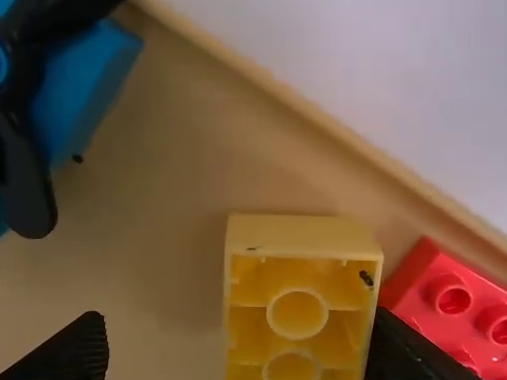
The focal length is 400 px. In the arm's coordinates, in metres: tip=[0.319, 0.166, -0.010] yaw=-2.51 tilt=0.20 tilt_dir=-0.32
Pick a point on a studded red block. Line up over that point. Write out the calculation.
Studded red block: pixel (487, 320)
Going straight down, the gripper lands at: (234, 331)
Gap right in the image ~ 0.062 m
Gap up in the image ~ -0.001 m
Image right, in the arm's axes = (cos(yaw), sin(yaw)) = (cos(-2.51), sin(-2.51)) = (-0.807, -0.590)
Image up, in the arm's axes = (-sin(yaw), cos(yaw)) = (0.590, -0.807)
Move = gap right * image right + gap up * image up = 0.062 * (-0.807, -0.590) + (-0.001) * (0.590, -0.807) = (-0.051, -0.036) m
Target = tip + move = (0.319, 0.166) + (-0.051, -0.036) = (0.268, 0.130) m
Distance to move = sqrt((-0.051)**2 + (-0.036)**2) = 0.062 m
Lined up to begin with (within 0.02 m)? 0.062 >= 0.02, so no
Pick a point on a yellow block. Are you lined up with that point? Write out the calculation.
Yellow block: pixel (295, 320)
Going straight down, the gripper lands at: (234, 331)
Gap right in the image ~ 0.014 m
Gap up in the image ~ 0.009 m
Image right, in the arm's axes = (cos(yaw), sin(yaw)) = (cos(-2.51), sin(-2.51)) = (-0.807, -0.590)
Image up, in the arm's axes = (-sin(yaw), cos(yaw)) = (0.590, -0.807)
Move = gap right * image right + gap up * image up = 0.014 * (-0.807, -0.590) + 0.009 * (0.590, -0.807) = (-0.006, -0.016) m
Target = tip + move = (0.319, 0.166) + (-0.006, -0.016) = (0.313, 0.150) m
Distance to move = sqrt((-0.006)**2 + (-0.016)**2) = 0.017 m
Lined up (within 0.02 m)? 0.017 < 0.02, so yes
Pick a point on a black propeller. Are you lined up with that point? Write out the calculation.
Black propeller: pixel (28, 121)
Going straight down, the gripper lands at: (234, 331)
Gap right in the image ~ -0.040 m
Gap up in the image ~ 0.050 m
Image right, in the arm's axes = (cos(yaw), sin(yaw)) = (cos(-2.51), sin(-2.51)) = (-0.807, -0.590)
Image up, in the arm's axes = (-sin(yaw), cos(yaw)) = (0.590, -0.807)
Move = gap right * image right + gap up * image up = -0.040 * (-0.807, -0.590) + 0.050 * (0.590, -0.807) = (0.062, -0.017) m
Target = tip + move = (0.319, 0.166) + (0.062, -0.017) = (0.381, 0.149) m
Distance to move = sqrt(0.062**2 + (-0.017)**2) = 0.064 m
Lined up (within 0.02 m)? 0.064 >= 0.02, so no
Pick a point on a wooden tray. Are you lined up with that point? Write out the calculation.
Wooden tray: pixel (168, 181)
Going straight down, the gripper lands at: (234, 331)
Gap right in the image ~ -0.019 m
Gap up in the image ~ 0.032 m
Image right, in the arm's axes = (cos(yaw), sin(yaw)) = (cos(-2.51), sin(-2.51)) = (-0.807, -0.590)
Image up, in the arm's axes = (-sin(yaw), cos(yaw)) = (0.590, -0.807)
Move = gap right * image right + gap up * image up = -0.019 * (-0.807, -0.590) + 0.032 * (0.590, -0.807) = (0.034, -0.015) m
Target = tip + move = (0.319, 0.166) + (0.034, -0.015) = (0.353, 0.151) m
Distance to move = sqrt(0.034**2 + (-0.015)**2) = 0.037 m
Lined up (within 0.02 m)? 0.037 >= 0.02, so no
